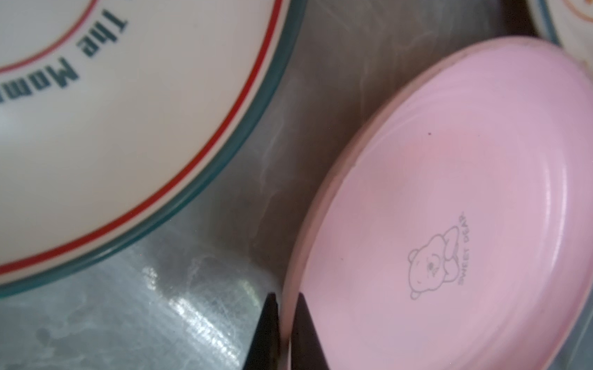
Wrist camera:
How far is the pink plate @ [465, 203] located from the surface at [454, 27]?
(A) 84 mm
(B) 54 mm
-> A
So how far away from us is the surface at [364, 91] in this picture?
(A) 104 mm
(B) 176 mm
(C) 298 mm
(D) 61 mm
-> A
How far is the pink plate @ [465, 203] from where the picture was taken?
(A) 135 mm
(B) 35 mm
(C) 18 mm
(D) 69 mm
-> A
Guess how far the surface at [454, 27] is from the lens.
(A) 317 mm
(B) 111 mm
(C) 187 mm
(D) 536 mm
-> B
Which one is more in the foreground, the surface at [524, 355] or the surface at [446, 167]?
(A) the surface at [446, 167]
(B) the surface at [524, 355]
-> A
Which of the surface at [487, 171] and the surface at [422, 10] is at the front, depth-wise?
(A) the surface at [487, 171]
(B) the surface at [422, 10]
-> B
